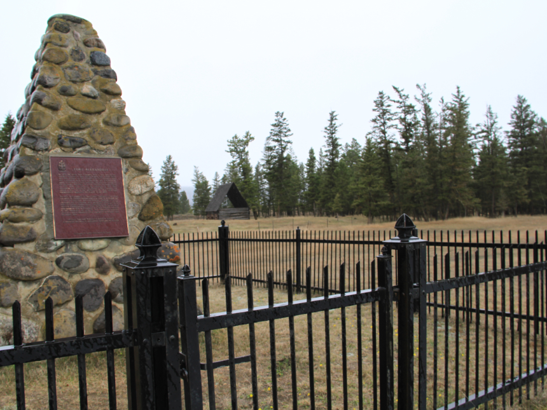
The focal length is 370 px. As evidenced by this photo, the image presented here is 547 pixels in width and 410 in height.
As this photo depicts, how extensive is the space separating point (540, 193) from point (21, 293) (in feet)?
187

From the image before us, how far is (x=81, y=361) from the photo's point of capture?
4.34 ft

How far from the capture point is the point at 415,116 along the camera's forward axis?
43.6 meters

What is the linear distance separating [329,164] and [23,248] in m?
51.8

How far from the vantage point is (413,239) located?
7.66ft

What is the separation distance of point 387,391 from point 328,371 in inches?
21.8

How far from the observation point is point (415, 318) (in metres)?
6.90

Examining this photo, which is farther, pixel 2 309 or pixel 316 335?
pixel 316 335

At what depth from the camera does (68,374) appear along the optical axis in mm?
4208

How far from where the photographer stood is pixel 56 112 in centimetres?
490

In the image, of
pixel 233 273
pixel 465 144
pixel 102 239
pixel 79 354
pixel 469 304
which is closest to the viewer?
pixel 79 354

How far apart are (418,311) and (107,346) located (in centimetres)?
187

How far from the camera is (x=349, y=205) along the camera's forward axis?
52510 millimetres

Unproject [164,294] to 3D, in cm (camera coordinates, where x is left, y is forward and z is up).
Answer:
(43, 145, -36)

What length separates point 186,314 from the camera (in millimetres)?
1559

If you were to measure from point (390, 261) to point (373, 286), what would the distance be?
202mm

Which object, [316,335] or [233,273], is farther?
[233,273]

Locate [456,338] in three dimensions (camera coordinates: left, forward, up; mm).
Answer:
(-1370, 2768, -999)

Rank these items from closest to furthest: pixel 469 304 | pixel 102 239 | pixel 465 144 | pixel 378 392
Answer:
pixel 469 304, pixel 378 392, pixel 102 239, pixel 465 144

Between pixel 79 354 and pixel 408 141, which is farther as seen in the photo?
pixel 408 141

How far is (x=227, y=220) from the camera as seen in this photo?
4057cm

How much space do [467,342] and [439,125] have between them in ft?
145

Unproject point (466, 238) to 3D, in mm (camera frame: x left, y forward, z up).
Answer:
(-10483, 20163, -1803)
